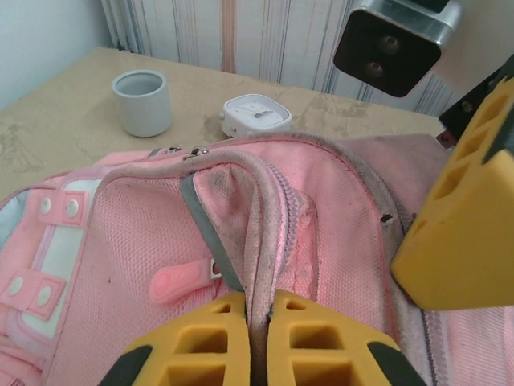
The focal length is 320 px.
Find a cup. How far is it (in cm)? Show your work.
Pixel: (147, 110)
Opposite edges: (135, 70), (152, 136)
Size in pixels = √((152 - 135)² + (136 - 70)²) = 68 px
Actual size ≈ 9.9 cm
Depth = focal length · actual size / size in pixels = 320 · 9.9 / 68 = 46.6 cm
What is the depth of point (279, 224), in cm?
9.0
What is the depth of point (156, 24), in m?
0.674
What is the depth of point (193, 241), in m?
0.139
